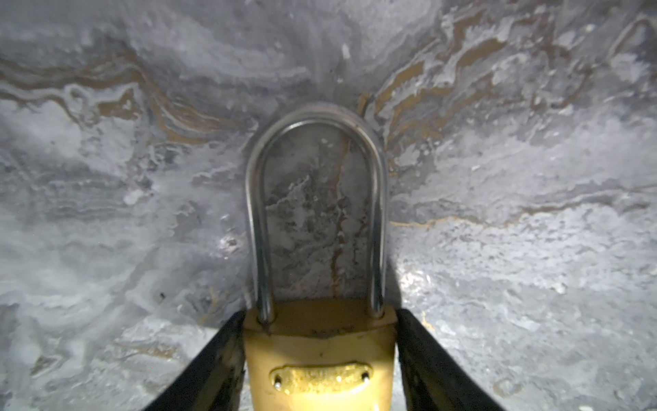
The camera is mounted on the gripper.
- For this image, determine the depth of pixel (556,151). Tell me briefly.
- Roughly 8.0 cm from the viewpoint.
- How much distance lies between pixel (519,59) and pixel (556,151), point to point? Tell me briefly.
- Around 3.3 cm.
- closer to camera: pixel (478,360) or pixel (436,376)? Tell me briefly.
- Pixel (436,376), I think.
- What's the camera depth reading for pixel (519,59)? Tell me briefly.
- About 7.2 cm.
